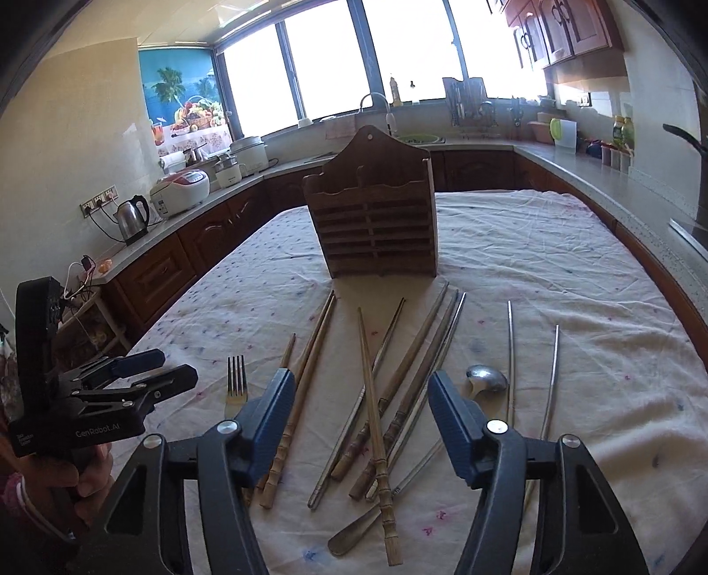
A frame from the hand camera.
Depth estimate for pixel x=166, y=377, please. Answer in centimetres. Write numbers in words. Fifteen centimetres
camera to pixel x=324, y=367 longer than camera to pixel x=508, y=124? No
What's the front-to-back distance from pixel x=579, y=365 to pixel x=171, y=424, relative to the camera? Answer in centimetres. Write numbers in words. Three centimetres
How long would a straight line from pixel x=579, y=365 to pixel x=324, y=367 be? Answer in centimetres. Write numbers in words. Twenty-three centimetres
